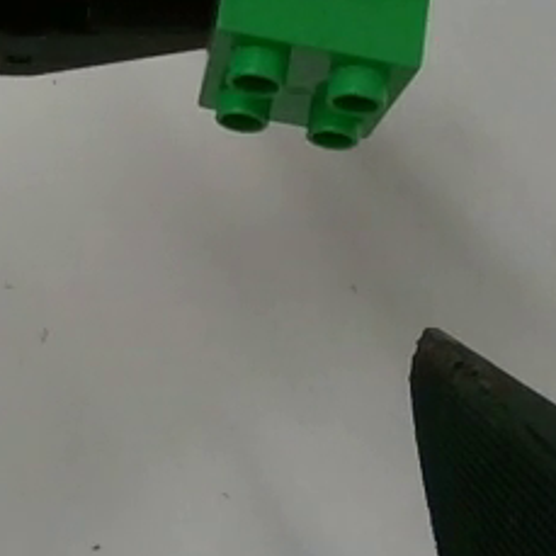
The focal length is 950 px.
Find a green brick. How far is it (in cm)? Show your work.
Pixel: (324, 23)
Edge pixels: (218, 21), (421, 60)
Size in pixels = sqrt((421 - 218)^2 + (60 - 21)^2) = 207 px
True size ≈ 3.1 cm
Distance = focal length * true size / size in pixels = 950 * 3.1 / 207 = 14.2 cm
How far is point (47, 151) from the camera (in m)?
0.553
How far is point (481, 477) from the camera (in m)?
0.112
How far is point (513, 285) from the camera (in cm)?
36.4
